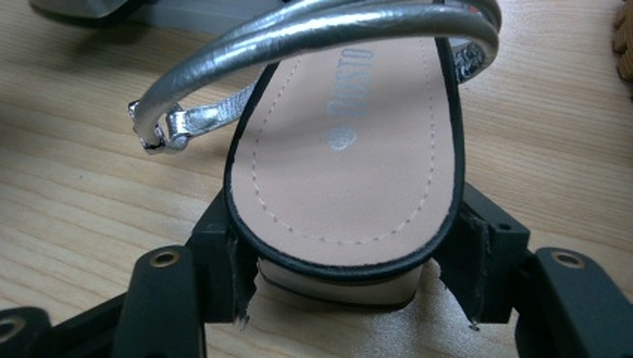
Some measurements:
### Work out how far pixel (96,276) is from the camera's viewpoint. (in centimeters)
11.3 cm

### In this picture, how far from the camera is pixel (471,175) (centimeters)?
12.5 cm

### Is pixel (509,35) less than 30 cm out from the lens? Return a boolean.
true

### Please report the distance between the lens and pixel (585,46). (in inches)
6.2 in

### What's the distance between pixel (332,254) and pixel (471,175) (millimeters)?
91 mm

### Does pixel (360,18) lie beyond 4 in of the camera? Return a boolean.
false

